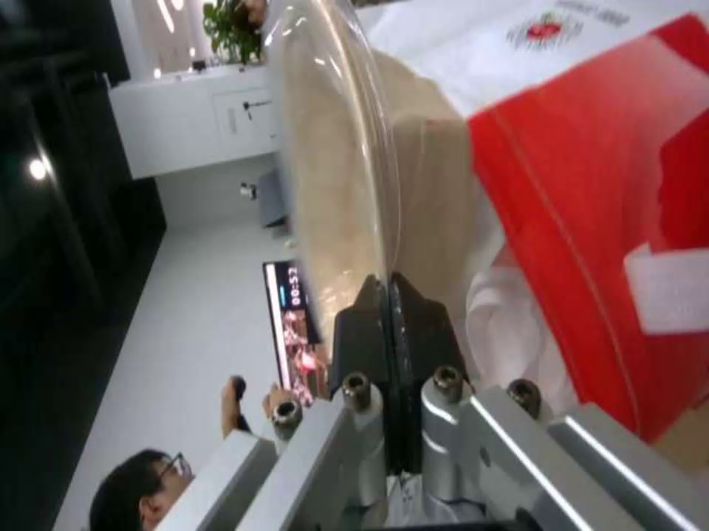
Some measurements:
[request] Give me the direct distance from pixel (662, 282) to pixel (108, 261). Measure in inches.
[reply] Roughly 187.5 inches
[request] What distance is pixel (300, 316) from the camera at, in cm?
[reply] Roughly 129.0 centimeters
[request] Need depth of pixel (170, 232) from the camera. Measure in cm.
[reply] Roughly 462.5 centimeters
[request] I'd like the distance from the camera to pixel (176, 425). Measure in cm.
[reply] Roughly 286.8 centimeters
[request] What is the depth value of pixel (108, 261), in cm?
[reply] Roughly 395.3 centimeters
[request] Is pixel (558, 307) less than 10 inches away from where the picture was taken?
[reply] Yep
